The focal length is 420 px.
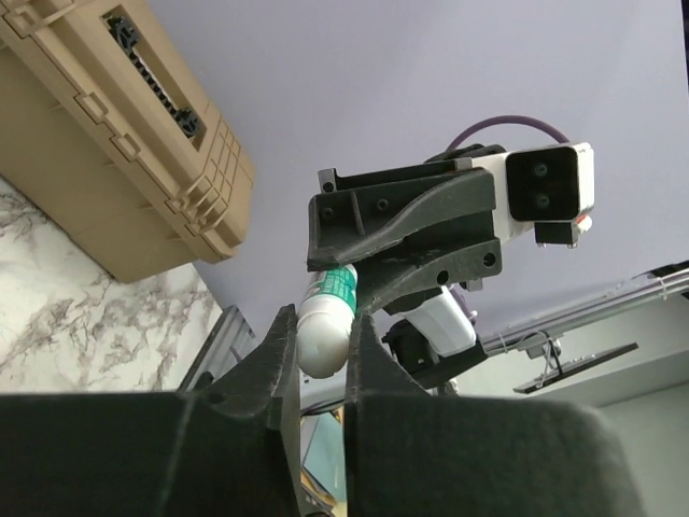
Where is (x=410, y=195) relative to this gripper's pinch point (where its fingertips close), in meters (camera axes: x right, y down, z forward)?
(0.040, -0.056, 0.079)

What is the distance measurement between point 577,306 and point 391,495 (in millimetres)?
994

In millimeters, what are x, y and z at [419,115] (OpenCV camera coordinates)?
(123, -256, 731)

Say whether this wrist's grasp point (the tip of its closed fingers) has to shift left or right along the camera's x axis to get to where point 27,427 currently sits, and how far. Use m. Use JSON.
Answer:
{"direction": "left", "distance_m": 0.017}

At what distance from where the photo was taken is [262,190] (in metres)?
0.805

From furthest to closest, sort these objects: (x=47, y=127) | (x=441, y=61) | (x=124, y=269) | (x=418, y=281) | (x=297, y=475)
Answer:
(x=441, y=61) > (x=124, y=269) > (x=47, y=127) > (x=418, y=281) > (x=297, y=475)

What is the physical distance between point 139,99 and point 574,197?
1.452 ft

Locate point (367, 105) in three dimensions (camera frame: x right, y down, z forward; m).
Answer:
(0.033, -0.273, 0.725)

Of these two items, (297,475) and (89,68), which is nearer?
(297,475)

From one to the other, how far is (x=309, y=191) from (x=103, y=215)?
1.194 ft

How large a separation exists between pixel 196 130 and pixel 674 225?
2.881 feet

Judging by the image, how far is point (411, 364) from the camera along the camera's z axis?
1.860 feet

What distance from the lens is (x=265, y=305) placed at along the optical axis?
3.067ft

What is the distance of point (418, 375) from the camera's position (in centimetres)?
55.9

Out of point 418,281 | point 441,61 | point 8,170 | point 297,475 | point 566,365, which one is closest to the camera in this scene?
point 297,475

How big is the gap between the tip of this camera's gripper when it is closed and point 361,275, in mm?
46

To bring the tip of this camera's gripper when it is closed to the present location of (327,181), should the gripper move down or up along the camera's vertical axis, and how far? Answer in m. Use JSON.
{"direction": "up", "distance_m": 0.066}

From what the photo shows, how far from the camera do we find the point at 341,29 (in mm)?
673

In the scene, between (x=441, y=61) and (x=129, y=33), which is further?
(x=441, y=61)

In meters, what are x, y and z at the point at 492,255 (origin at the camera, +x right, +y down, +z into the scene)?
(0.082, -0.004, 0.239)

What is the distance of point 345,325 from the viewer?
12.5 cm

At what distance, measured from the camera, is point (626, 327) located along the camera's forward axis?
3178 millimetres

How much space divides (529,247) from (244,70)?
0.624 metres

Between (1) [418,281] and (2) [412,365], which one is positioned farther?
(2) [412,365]

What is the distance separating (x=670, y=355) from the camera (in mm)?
2978

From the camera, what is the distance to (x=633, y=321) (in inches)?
125.77

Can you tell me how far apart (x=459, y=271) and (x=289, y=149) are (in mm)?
600
